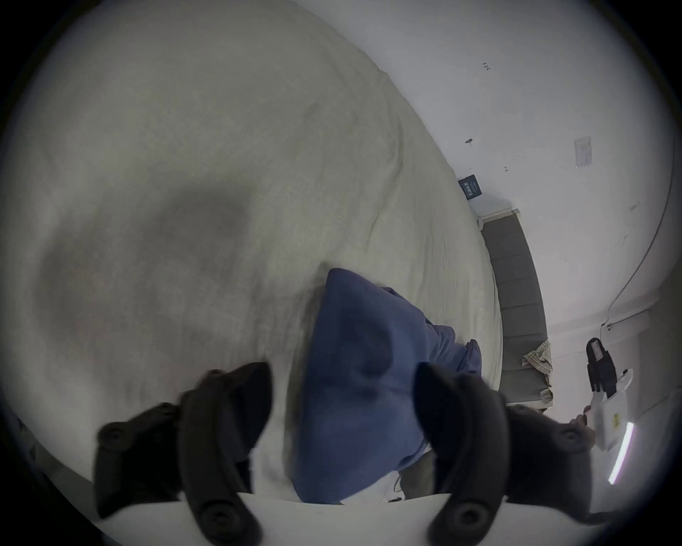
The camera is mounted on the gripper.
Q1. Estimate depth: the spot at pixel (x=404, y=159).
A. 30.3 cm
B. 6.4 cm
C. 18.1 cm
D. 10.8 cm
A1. A. 30.3 cm

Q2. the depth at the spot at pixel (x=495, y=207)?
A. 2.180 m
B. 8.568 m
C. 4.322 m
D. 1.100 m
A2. D. 1.100 m

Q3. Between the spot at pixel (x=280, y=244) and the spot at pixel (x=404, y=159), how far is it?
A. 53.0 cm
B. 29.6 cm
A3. B. 29.6 cm

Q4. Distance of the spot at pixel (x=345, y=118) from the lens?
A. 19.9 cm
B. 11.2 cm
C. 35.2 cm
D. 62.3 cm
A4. A. 19.9 cm

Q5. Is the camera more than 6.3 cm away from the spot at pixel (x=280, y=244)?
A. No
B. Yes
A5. B. Yes

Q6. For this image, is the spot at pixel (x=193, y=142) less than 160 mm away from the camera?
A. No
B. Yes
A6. B. Yes

